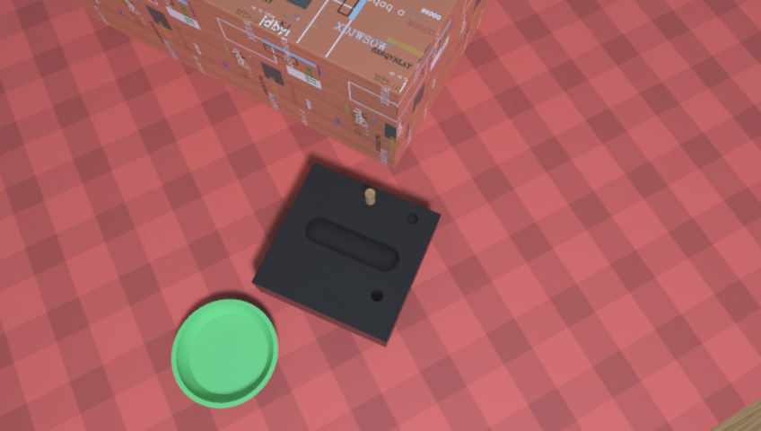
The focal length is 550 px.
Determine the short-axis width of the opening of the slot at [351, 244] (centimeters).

1.5

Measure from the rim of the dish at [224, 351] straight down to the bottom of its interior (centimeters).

0.8

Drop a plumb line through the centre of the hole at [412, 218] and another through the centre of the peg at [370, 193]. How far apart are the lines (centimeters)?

2.5

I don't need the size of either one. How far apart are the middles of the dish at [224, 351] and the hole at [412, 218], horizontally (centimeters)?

11.8

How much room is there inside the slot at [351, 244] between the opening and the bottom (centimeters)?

0.8

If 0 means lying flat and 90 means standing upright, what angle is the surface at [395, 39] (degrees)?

0

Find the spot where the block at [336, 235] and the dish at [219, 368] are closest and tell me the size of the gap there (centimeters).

0.9

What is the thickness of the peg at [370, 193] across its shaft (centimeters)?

0.5

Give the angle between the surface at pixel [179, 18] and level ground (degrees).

90

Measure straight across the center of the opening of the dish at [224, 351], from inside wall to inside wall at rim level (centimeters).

5.0

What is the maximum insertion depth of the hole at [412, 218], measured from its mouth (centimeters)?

0.5

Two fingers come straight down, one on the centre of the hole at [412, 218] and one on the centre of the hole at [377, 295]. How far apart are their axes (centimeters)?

4.5

